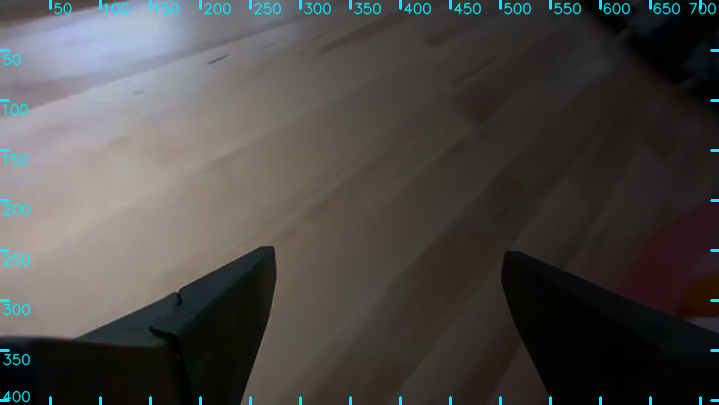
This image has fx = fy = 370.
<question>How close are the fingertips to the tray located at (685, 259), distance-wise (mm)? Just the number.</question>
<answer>245</answer>
